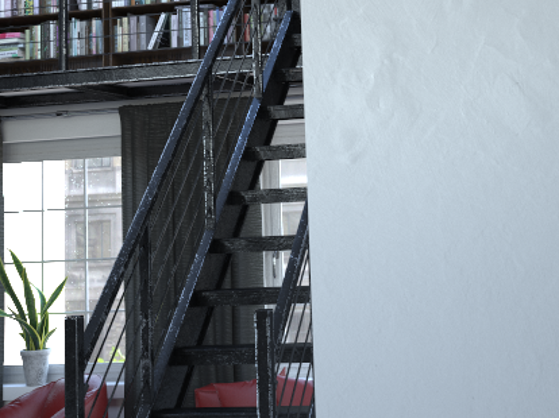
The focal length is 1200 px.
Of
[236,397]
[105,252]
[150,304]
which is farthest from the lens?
[105,252]

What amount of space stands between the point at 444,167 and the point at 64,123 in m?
5.82

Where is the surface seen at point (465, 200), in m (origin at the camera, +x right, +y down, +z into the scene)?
(0.42, -0.02, 2.68)

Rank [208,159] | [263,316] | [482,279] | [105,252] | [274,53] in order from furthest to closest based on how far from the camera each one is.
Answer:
[105,252], [274,53], [208,159], [263,316], [482,279]

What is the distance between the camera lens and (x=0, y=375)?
8.27 metres

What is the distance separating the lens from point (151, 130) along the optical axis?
787 cm

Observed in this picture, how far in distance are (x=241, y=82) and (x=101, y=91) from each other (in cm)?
89

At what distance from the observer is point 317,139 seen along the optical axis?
2793 millimetres

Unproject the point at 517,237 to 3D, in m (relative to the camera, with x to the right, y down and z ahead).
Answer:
(0.53, 0.07, 2.64)

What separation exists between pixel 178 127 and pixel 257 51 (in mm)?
889

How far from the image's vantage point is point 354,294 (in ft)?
9.07

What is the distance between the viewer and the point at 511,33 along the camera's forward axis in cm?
264

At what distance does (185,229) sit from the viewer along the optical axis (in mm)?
7786

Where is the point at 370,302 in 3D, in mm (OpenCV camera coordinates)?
(208, 210, 2754)

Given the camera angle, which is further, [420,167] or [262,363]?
[262,363]

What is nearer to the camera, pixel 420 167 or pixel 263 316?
pixel 420 167

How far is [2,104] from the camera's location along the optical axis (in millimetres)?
8198

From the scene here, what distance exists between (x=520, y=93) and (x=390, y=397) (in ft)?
2.41

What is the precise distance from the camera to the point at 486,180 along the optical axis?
8.74 ft

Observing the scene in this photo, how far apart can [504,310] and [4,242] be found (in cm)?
610

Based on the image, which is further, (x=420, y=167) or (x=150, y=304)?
(x=150, y=304)

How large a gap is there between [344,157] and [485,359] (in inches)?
21.7

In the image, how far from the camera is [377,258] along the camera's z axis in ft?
9.02
